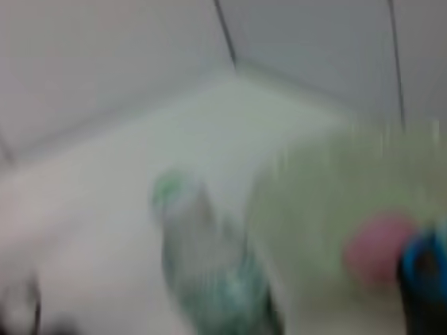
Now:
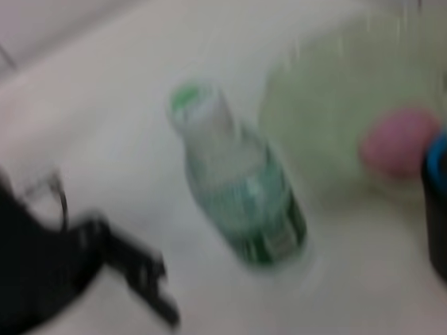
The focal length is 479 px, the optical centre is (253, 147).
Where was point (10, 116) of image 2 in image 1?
[3, 217]
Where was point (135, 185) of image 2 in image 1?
[113, 293]
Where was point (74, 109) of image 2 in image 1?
[66, 214]
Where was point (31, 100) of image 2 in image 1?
[26, 203]
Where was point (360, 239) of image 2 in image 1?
out of view
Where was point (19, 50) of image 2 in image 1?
[25, 156]
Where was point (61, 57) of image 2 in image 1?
[63, 165]
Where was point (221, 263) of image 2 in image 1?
out of view
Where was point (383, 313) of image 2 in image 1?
out of view
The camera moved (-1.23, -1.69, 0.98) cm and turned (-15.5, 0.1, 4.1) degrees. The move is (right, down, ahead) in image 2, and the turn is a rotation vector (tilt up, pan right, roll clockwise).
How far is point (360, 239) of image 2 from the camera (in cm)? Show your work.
Same point in image 1: out of view, so can't triangulate
Depth by eye: about 35.6 cm
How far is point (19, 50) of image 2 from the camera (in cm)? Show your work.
Same point in image 1: (25, 156)
Lens distortion: small
Without the rotation = (25, 156) rotated by (15.5, -0.1, -4.1) degrees = (14, 41)
Parallax in y = 41 - 50 = -9 px, too small to triangulate
Depth by eye: about 69.0 cm
